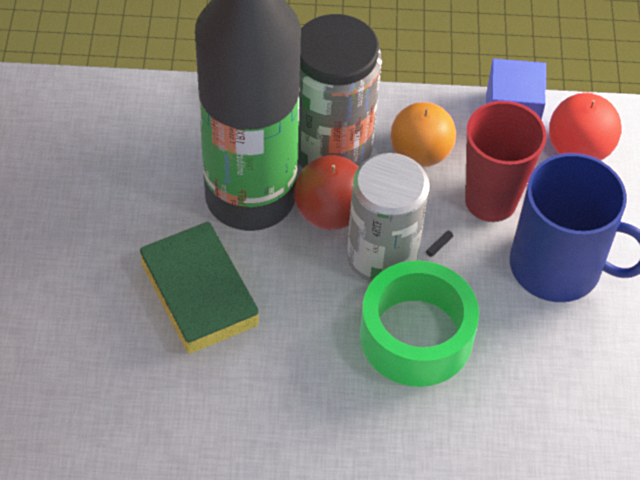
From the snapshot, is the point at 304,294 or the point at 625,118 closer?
the point at 304,294

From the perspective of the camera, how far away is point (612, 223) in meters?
1.236

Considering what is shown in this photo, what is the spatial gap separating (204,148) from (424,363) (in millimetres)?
277

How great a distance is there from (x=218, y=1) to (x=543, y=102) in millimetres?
384

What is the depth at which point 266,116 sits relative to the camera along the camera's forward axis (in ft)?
3.992

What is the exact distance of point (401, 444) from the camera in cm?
123.8

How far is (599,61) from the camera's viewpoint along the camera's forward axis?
8.883 ft

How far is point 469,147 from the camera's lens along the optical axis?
50.96 inches

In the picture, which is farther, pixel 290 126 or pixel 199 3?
pixel 199 3

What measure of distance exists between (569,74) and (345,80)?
4.897 ft

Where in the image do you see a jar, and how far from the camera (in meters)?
[337,89], 1.281 meters

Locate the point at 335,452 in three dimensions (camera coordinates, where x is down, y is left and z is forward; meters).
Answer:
(0.183, -0.013, 1.232)

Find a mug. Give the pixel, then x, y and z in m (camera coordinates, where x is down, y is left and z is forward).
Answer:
(574, 206), at (-0.031, -0.237, 1.335)

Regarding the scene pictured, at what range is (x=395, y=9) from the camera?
2.765 m

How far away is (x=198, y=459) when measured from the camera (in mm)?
1224

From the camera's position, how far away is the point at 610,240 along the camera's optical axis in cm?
126.1

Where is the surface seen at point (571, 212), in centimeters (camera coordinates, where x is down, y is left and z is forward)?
(-2.6, -23.6, 134.4)

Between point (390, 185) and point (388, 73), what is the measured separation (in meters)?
1.461

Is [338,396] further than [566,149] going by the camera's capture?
No
